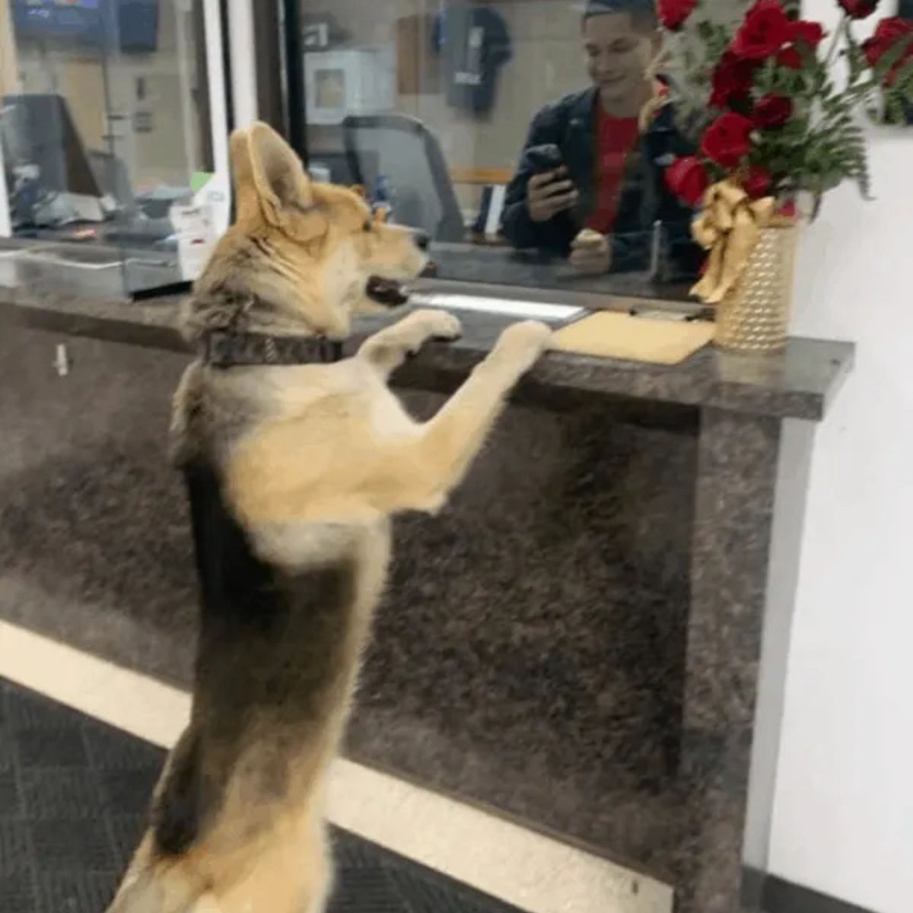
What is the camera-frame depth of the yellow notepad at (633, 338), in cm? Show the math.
Opposite edges: (556, 330), (706, 345)
Real size across the view ~ 23.4 cm
Size in pixels = sqrt((706 - 556)**2 + (345 - 330)**2) = 151 px
Focal length ~ 1090 px
Distance = focal length * real size / size in pixels = 1090 * 23.4 / 151 = 168.9 cm
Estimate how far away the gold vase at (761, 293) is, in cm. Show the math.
Opposite edges: (777, 218), (764, 352)
Real size across the view ~ 19.4 cm
Size in pixels = sqrt((777 - 764)**2 + (352 - 218)**2) = 135 px
Distance = focal length * real size / size in pixels = 1090 * 19.4 / 135 = 156.6 cm
